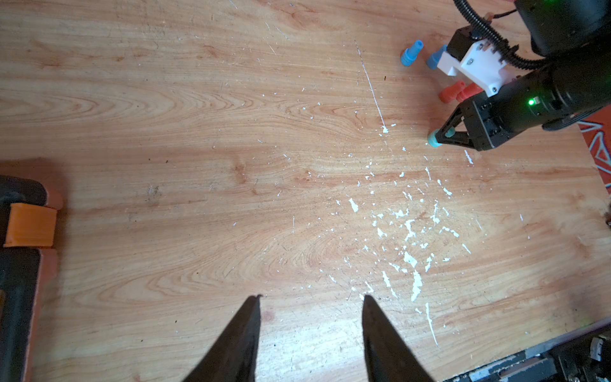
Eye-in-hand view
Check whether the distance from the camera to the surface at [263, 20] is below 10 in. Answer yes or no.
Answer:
No
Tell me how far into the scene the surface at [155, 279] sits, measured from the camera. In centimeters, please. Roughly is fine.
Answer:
Roughly 23 cm
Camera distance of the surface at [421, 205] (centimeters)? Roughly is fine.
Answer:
Roughly 34 cm
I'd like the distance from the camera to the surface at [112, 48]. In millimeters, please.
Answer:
Roughly 284 mm
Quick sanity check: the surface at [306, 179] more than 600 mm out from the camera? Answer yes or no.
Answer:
No
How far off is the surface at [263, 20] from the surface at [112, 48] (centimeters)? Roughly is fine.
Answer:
Roughly 22 cm
